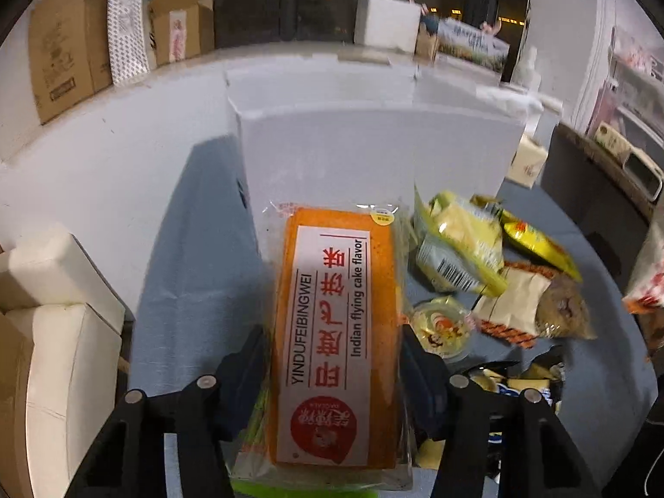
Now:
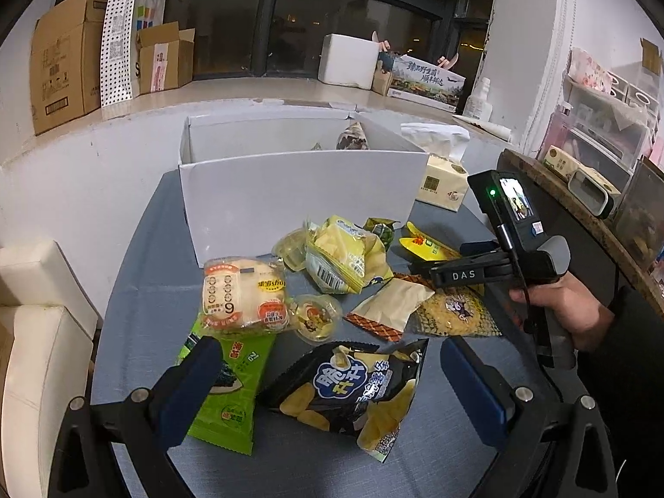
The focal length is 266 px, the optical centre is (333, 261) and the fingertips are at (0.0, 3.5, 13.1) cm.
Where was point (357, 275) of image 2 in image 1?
[493, 272]
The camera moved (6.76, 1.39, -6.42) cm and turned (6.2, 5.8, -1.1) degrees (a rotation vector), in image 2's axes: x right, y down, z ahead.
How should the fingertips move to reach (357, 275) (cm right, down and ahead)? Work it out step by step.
Match in image 1: (493, 272)
Lens distortion: too large to triangulate
Depth by eye: about 22.3 cm
Right of the camera = (x - centre x) * depth / focal length = (357 - 333) * 22.3 / 266 = 2.0 cm
Down from the camera = (y - centre y) * depth / focal length = (275 - 261) * 22.3 / 266 = 1.2 cm
Offset = (right, down, depth) - fingertips = (2.0, 1.2, 22.3) - (0.0, 3.5, 13.1) = (2.0, -2.3, 9.2) cm
Between the fingers? no
